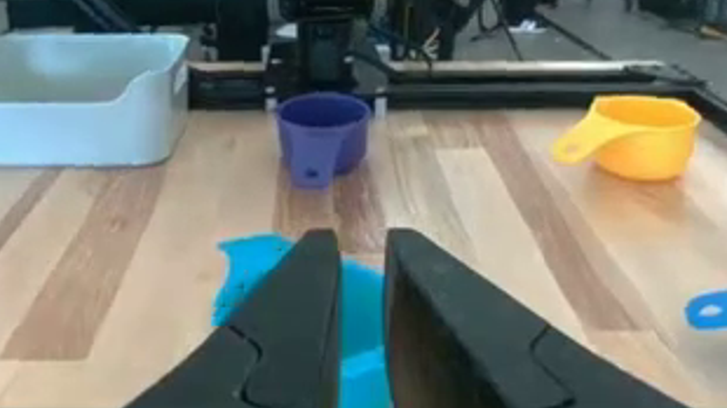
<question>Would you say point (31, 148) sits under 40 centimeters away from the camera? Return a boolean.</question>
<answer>False</answer>
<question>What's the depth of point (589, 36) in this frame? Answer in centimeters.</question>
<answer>Approx. 459.8 centimeters.</answer>
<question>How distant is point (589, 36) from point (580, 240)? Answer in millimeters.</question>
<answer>Approx. 4367 millimeters.</answer>
